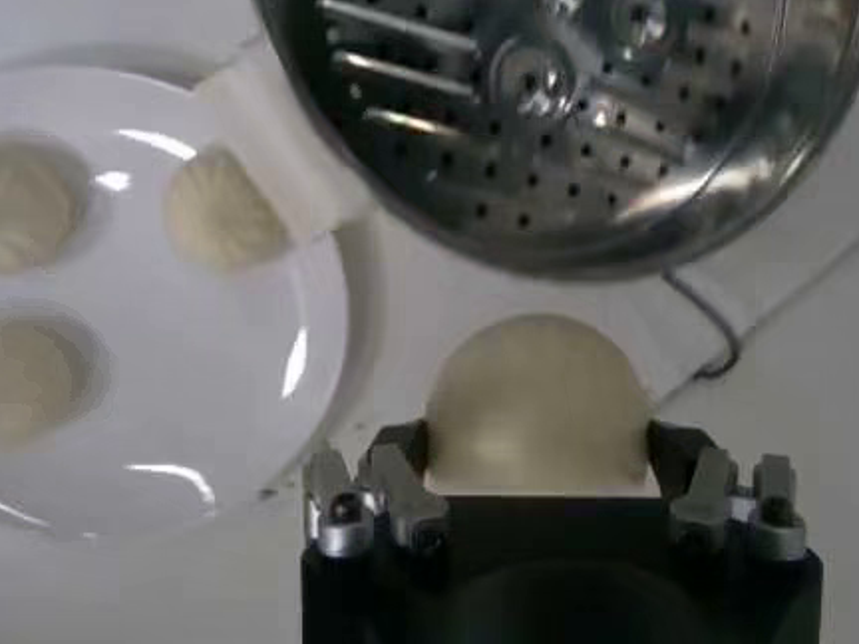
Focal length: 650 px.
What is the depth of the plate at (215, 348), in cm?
46.6
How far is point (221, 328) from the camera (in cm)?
47.4
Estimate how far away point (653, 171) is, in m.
0.364
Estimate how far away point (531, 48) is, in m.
0.350
